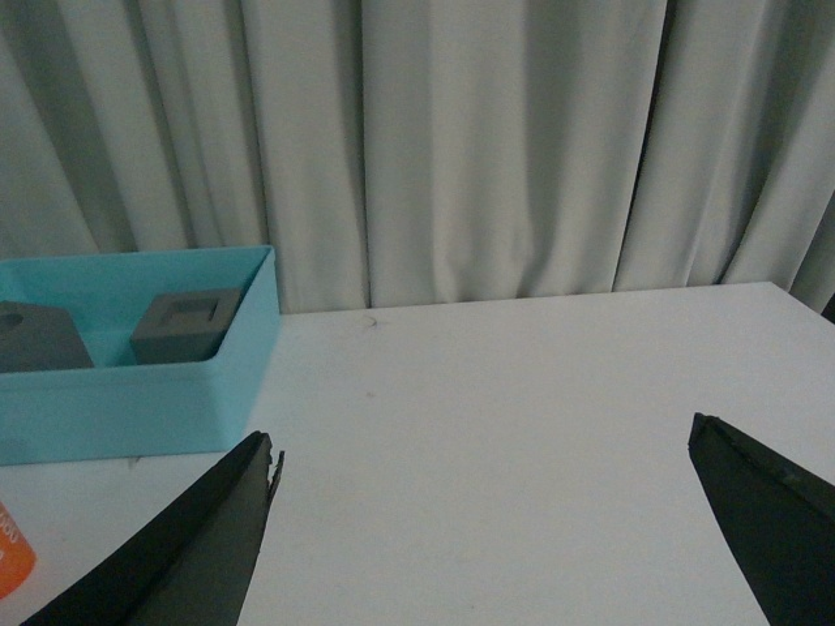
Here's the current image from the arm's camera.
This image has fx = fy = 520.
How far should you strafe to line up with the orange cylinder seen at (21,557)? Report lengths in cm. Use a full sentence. Centering the tool tip on the orange cylinder seen at (21,557) calls for a sideways translation of 28.2 cm to the left.
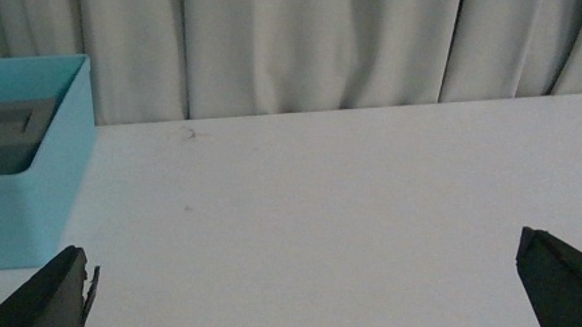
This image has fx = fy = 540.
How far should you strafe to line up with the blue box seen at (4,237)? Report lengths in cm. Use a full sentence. Centering the tool tip on the blue box seen at (4,237) calls for a sideways translation of 20.0 cm to the left.
